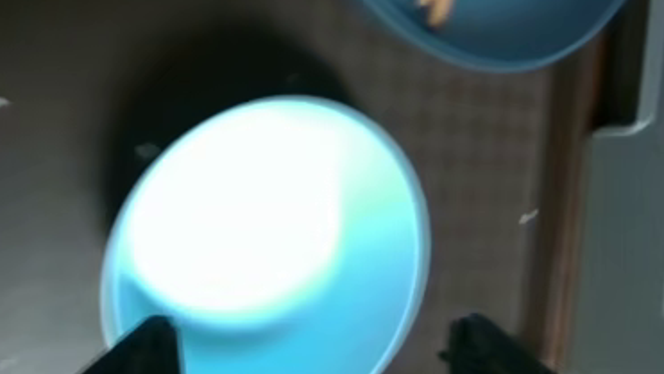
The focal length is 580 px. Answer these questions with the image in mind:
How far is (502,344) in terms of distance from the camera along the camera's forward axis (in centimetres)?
8.3

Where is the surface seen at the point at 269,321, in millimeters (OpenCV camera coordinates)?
(-27, 56, 251)

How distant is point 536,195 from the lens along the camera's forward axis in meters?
0.328

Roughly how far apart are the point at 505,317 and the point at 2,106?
0.886ft

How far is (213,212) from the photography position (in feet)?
0.765

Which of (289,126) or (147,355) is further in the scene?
(289,126)

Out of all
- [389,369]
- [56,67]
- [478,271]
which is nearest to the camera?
[56,67]

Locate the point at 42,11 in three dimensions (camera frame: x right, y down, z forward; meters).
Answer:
(-0.101, -0.061, 0.194)

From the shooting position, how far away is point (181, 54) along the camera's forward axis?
220 mm

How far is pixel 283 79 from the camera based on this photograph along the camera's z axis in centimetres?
24.4

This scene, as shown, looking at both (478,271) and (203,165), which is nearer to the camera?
(203,165)

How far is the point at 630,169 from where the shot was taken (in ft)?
1.067

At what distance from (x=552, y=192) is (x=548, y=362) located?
0.105m

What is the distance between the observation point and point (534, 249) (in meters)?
0.332

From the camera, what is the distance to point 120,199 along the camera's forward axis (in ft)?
0.714

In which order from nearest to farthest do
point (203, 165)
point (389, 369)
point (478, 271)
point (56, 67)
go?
point (56, 67) → point (203, 165) → point (389, 369) → point (478, 271)

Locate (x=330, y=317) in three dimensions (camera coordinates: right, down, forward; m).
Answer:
(-0.001, 0.054, 0.248)

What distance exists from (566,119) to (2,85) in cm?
27.4

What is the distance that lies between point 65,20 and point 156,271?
0.099m

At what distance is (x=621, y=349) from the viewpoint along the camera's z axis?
1.090 ft

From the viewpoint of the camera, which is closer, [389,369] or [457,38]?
[457,38]

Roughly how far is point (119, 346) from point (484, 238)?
25.8 cm

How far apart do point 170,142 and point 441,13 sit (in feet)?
0.441
